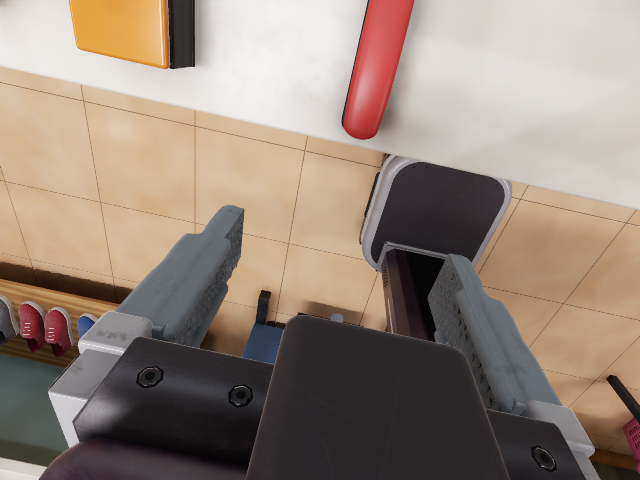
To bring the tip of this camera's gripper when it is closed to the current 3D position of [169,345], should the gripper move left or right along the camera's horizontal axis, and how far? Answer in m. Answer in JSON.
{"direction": "left", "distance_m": 0.042}

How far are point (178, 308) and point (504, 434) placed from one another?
0.08 metres

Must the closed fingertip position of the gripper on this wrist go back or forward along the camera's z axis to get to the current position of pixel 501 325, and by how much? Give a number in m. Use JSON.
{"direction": "back", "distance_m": 0.045}

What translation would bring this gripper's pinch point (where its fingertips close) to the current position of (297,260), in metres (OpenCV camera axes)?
(-0.111, 0.085, 1.331)

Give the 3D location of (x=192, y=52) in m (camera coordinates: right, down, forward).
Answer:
(-0.127, -0.187, 0.328)

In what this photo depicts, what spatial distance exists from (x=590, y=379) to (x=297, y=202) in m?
1.75

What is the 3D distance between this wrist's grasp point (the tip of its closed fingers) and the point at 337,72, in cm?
24.6

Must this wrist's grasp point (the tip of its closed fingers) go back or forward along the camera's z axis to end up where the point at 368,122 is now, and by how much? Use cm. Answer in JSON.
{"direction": "forward", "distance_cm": 13.8}

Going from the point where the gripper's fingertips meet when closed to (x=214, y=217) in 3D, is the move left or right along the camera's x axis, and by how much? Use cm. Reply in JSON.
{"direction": "left", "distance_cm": 5.4}

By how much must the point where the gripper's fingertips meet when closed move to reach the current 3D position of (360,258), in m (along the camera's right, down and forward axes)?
(0.168, 0.074, 1.293)

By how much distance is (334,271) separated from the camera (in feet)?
4.92

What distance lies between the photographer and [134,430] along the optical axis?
0.181 ft

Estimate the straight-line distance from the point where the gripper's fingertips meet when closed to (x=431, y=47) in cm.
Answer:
26.3

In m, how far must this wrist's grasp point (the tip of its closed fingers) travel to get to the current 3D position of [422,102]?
0.25

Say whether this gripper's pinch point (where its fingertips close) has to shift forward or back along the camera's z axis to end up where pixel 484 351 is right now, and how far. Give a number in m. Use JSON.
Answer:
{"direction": "back", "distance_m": 0.054}

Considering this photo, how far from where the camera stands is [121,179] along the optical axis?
1.37m

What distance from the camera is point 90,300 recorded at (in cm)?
146.7

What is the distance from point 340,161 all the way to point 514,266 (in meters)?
0.87

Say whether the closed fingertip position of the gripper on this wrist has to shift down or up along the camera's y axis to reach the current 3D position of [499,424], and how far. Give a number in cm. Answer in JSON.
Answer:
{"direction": "down", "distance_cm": 3.2}

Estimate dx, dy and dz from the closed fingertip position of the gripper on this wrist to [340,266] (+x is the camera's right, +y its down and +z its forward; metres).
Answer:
(0.082, 0.112, 1.325)
